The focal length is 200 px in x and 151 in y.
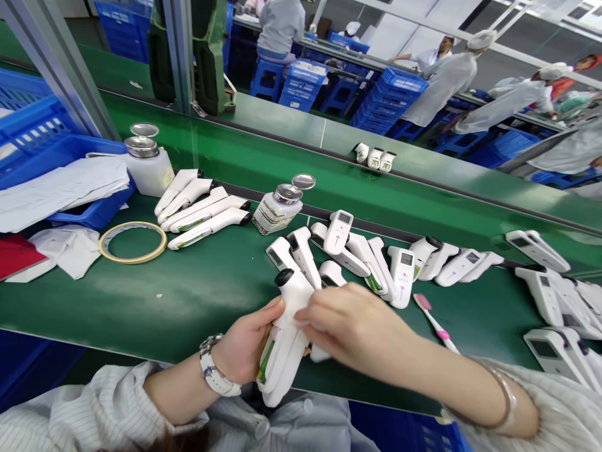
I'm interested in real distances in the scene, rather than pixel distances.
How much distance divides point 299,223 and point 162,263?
26.4cm

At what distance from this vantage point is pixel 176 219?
0.281m

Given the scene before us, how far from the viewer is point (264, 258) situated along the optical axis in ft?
1.100

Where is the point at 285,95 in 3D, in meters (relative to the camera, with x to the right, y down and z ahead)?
(-0.178, -1.878, 2.158)

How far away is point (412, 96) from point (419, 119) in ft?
1.997

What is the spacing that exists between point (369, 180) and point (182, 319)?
671mm

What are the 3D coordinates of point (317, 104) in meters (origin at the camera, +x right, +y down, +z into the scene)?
(0.211, -2.251, 2.858)

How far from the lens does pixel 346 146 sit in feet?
2.473

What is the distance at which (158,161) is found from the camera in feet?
0.844

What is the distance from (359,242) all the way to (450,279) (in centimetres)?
21.4

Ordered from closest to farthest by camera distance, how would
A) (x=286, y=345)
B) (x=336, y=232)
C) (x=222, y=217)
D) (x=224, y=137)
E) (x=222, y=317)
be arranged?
(x=286, y=345) → (x=222, y=317) → (x=222, y=217) → (x=336, y=232) → (x=224, y=137)

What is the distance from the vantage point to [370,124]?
252.7cm

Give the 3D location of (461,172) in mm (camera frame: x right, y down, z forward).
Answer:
(856, -385, 1260)

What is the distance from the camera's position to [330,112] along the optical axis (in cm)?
286.0

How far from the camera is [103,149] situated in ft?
0.974

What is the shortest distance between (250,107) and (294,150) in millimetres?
344

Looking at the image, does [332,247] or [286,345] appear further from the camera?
[332,247]

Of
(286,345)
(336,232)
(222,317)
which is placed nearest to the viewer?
(286,345)

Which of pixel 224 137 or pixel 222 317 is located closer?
pixel 222 317

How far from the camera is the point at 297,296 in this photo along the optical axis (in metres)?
0.226

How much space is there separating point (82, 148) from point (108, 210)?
18.3cm

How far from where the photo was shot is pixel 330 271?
329 mm
